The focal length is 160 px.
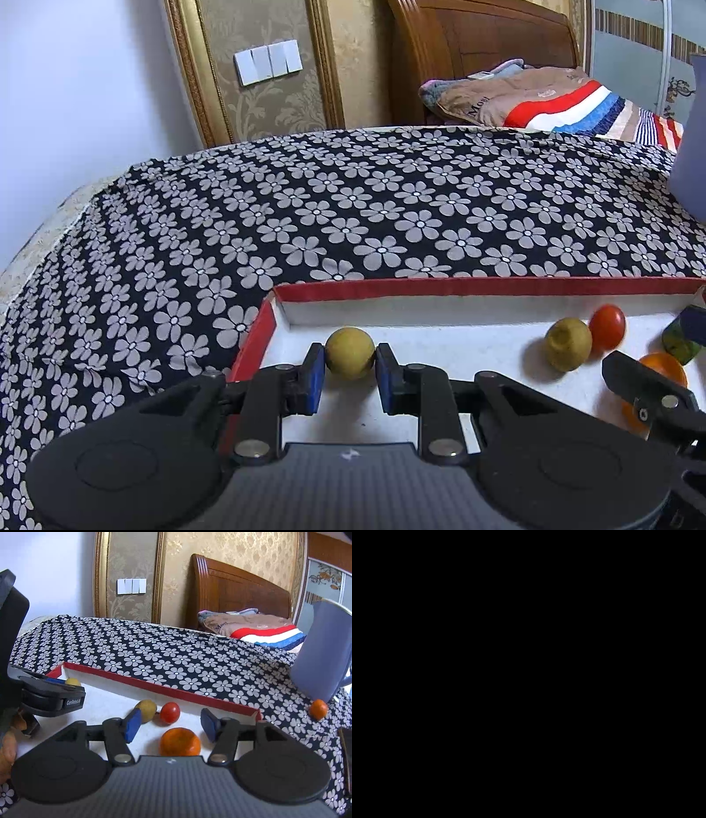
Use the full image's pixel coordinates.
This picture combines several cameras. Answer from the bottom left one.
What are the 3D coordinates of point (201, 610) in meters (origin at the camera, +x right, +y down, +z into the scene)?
(0.206, -0.411, 1.039)

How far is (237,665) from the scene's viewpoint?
0.364 meters

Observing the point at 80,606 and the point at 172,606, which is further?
the point at 172,606

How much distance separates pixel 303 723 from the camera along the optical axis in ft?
0.715

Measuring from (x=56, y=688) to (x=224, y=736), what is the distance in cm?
13.3

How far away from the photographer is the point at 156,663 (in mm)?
336

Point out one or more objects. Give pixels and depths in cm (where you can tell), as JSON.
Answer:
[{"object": "tray", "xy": [176, 691], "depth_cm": 21.3}, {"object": "red tomato", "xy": [169, 712], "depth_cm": 19.1}, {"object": "small orange", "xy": [318, 709]}, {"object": "tilted blue mug", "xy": [323, 655]}]

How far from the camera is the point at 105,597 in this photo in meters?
0.794

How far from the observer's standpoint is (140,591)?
87.8 centimetres

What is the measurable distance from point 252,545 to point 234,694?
1.652 meters

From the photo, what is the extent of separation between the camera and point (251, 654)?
41.3 centimetres

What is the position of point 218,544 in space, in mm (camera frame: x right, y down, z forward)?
(374, -1003, 960)

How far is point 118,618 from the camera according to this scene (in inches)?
35.77

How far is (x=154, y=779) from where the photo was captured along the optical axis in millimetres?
46

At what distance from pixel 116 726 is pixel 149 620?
1.010m

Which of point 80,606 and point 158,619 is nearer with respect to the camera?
point 80,606

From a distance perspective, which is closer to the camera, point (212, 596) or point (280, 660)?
point (280, 660)

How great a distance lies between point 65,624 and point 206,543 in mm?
1102
